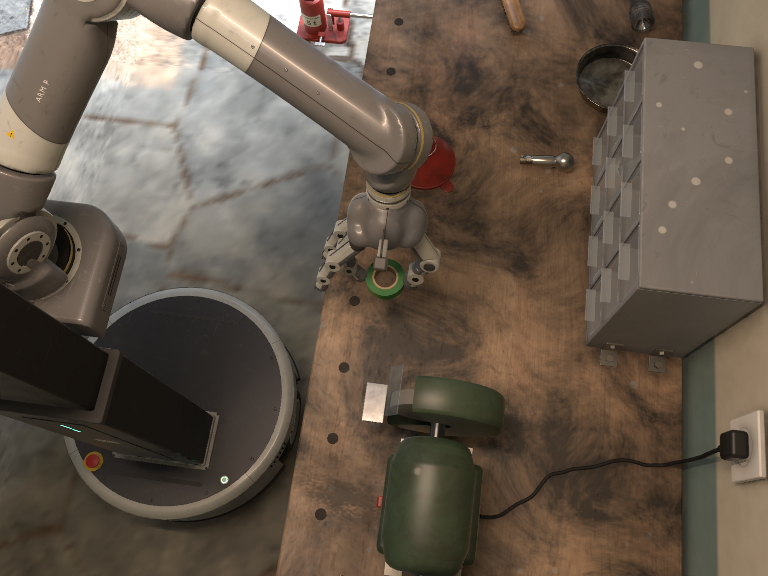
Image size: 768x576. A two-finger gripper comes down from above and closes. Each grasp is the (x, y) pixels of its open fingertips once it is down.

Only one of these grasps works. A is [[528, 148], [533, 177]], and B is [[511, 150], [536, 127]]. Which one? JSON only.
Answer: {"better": "A", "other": "misses"}

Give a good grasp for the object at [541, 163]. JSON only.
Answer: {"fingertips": [[548, 152], [549, 176]]}

